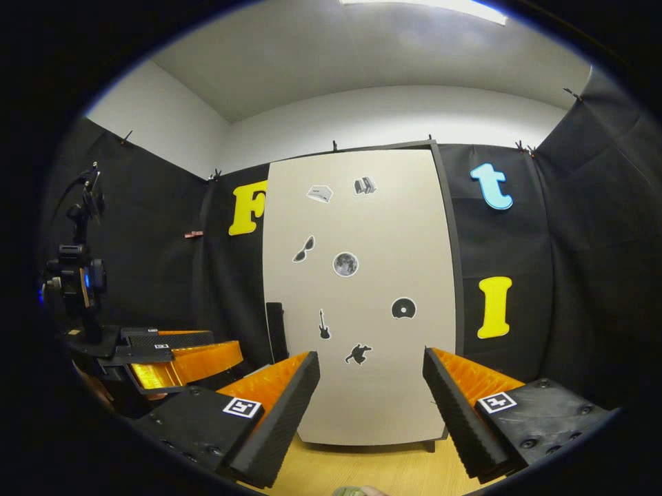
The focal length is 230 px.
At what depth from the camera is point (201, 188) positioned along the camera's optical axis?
1064 mm

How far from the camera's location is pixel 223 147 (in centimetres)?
150.5

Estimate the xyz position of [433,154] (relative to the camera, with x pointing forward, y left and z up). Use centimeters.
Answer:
(39.4, -20.9, 22.9)

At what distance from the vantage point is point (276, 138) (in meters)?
1.36

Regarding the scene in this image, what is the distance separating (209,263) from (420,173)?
96.1 centimetres

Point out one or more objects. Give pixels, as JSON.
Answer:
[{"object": "stand", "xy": [77, 275]}]

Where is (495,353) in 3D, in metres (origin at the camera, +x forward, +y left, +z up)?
(0.611, -0.646, -0.493)

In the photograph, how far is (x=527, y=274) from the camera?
0.63 meters

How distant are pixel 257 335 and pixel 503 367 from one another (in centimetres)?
103.9

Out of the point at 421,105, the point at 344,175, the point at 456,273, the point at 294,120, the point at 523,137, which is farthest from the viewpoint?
the point at 294,120

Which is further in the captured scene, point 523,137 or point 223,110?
point 223,110

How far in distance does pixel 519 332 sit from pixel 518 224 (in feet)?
1.74

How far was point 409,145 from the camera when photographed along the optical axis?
1.360 feet

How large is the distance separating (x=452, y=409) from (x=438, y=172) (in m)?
0.44

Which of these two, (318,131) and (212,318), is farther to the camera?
(318,131)

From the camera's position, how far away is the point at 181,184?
93.3 cm

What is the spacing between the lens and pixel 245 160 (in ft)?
4.54

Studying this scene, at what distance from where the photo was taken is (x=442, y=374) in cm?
9.0
